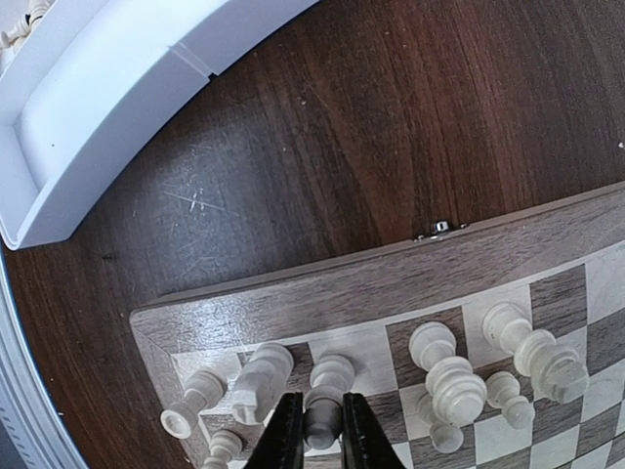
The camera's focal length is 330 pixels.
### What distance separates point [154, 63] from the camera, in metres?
Depth: 0.103 m.

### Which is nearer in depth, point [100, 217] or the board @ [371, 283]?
The board @ [371, 283] sits closer.

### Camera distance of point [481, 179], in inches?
Somewhere near 5.3 in.

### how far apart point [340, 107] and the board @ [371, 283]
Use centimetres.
Somewhere around 7.7 cm.

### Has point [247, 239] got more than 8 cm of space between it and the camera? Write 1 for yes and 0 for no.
1

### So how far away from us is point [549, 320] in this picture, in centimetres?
Maybe 11.3 cm.

